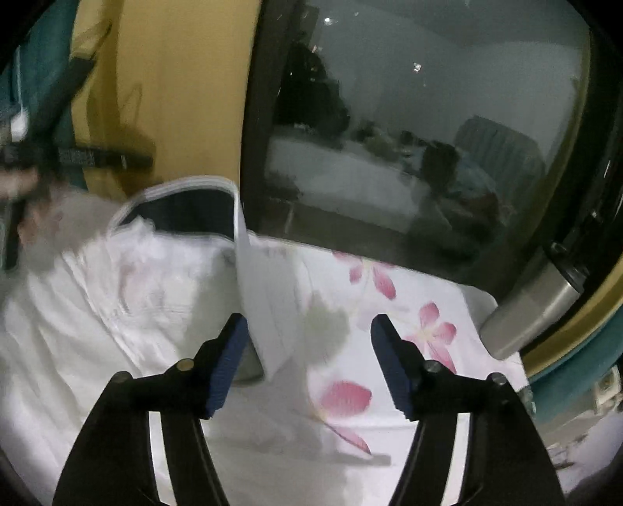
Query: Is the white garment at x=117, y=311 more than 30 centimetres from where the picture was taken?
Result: no
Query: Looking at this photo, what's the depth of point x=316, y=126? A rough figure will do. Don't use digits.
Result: forty-three centimetres
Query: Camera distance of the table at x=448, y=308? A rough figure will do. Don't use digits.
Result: twenty-nine centimetres
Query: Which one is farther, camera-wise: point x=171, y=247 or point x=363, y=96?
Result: point x=363, y=96
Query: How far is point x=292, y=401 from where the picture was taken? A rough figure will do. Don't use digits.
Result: eighteen centimetres
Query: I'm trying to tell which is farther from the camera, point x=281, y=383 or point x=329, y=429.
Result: point x=281, y=383
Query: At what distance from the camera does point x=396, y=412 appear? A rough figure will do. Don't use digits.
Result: eighteen centimetres
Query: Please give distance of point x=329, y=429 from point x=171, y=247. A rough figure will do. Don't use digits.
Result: twenty-seven centimetres
